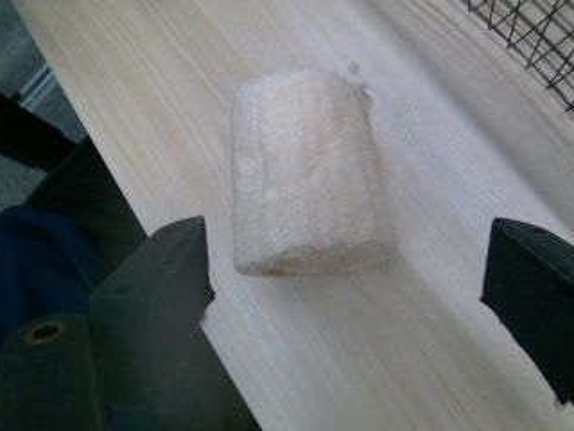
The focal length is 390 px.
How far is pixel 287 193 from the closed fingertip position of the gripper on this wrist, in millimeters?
36

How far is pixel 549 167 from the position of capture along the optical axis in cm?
16.5

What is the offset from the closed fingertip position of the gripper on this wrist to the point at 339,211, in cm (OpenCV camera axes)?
(0.3, -0.8, 2.7)

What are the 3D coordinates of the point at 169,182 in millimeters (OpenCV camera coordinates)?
(-69, -20, 235)

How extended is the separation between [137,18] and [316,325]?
22.7cm

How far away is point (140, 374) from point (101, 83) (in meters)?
0.248

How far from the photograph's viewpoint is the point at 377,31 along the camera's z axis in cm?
20.2

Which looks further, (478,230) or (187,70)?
(187,70)

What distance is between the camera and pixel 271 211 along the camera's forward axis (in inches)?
5.54

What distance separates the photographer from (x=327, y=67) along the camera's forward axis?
0.687 ft

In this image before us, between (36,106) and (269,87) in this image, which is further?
(36,106)

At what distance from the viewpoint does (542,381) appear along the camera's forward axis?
15.6 centimetres

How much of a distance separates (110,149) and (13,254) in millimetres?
135

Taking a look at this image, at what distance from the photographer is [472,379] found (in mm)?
165

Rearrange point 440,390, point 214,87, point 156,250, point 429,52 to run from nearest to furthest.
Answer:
point 156,250
point 440,390
point 429,52
point 214,87

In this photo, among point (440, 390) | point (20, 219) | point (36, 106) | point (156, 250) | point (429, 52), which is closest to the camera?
point (156, 250)

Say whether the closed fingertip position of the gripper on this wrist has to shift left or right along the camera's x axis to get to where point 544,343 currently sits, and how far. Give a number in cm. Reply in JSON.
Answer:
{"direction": "right", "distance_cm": 3.5}

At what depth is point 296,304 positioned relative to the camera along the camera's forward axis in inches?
7.77

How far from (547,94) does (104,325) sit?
0.195 m

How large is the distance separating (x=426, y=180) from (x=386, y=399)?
104 mm

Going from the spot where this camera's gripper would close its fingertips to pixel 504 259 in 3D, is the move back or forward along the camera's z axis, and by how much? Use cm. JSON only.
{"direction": "back", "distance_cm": 2.7}

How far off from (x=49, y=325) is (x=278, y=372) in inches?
5.79

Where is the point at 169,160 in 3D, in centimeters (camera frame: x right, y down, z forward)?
(-6.9, -3.3, 23.7)

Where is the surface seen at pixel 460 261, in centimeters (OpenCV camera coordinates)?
(7.9, 2.1, 17.3)

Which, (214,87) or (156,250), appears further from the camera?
(214,87)

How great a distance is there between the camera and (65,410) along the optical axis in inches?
1.96

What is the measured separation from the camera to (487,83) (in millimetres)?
179
